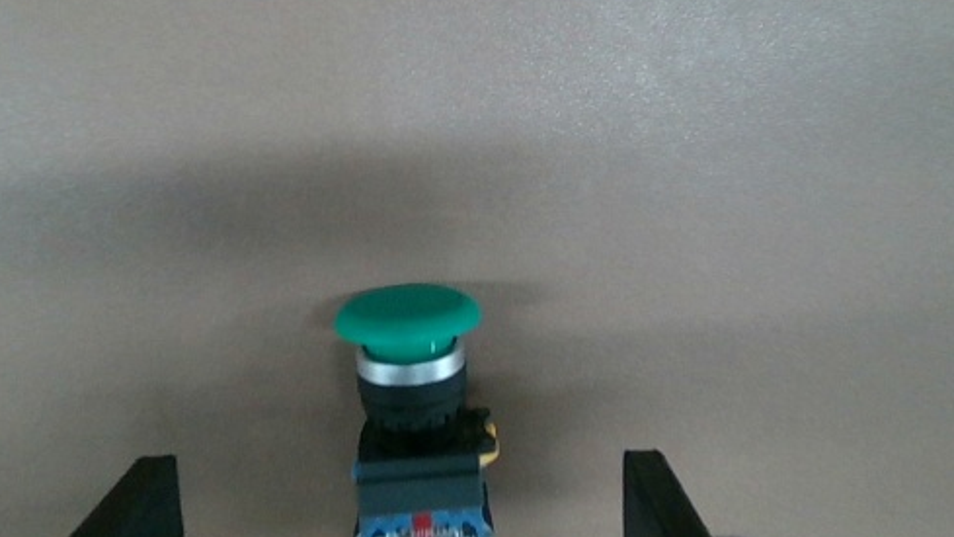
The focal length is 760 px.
In 3D, how far are the fingertips from the button @ (412,446)? Tell me briefly.

The button @ (412,446) lies roughly 1.5 in from the fingertips.

